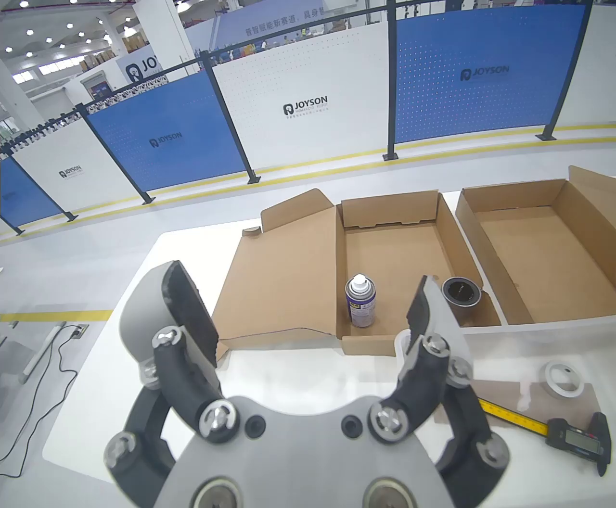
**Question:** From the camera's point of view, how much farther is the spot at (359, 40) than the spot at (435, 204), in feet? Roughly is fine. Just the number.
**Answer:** 4

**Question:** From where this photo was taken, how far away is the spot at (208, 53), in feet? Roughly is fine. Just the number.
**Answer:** 6

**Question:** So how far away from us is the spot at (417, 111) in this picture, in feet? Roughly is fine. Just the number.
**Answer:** 7

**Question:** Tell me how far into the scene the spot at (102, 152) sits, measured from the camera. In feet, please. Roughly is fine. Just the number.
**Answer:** 8

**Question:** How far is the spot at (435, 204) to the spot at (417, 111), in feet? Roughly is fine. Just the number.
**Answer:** 7

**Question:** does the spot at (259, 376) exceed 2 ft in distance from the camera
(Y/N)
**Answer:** N.

